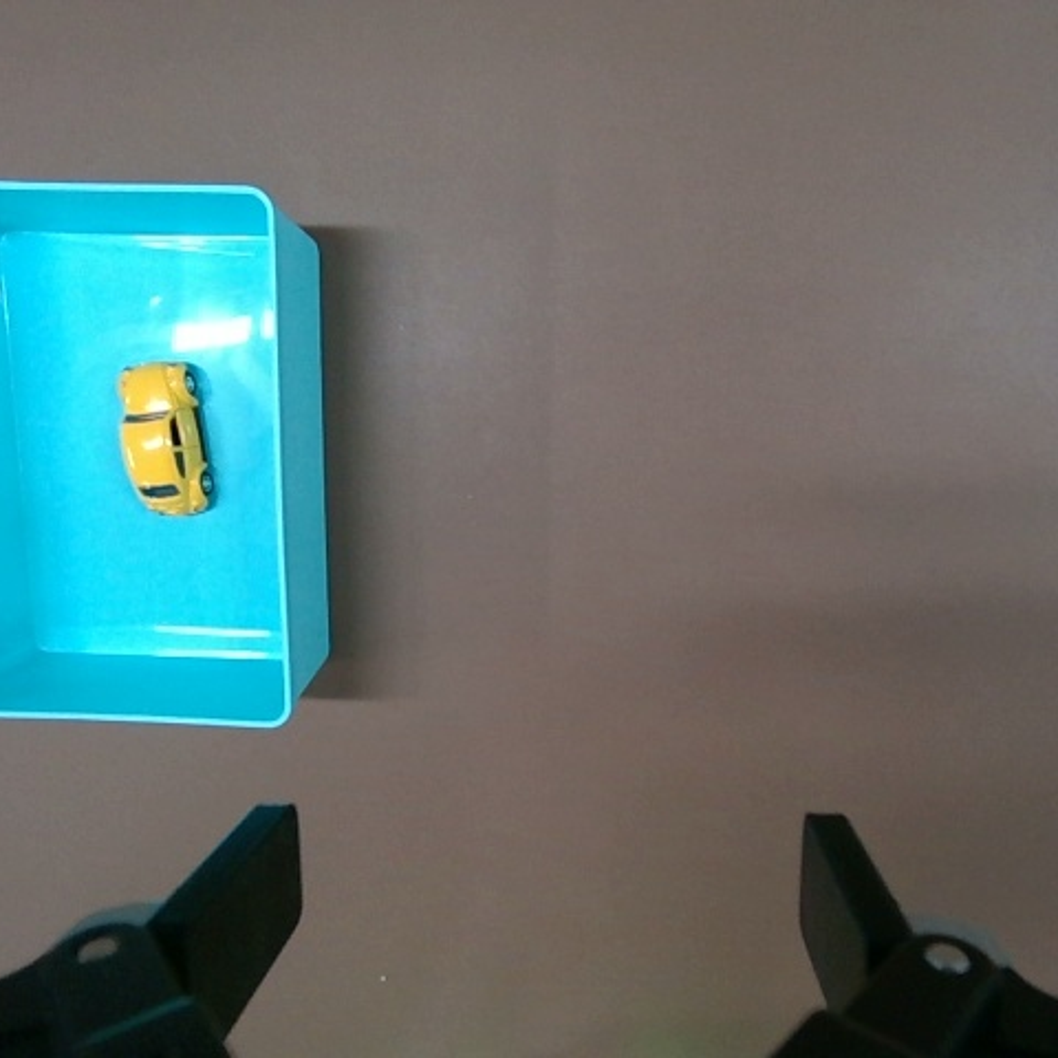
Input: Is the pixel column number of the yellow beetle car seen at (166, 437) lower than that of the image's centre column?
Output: yes
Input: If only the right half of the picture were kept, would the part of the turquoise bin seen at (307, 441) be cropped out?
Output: yes
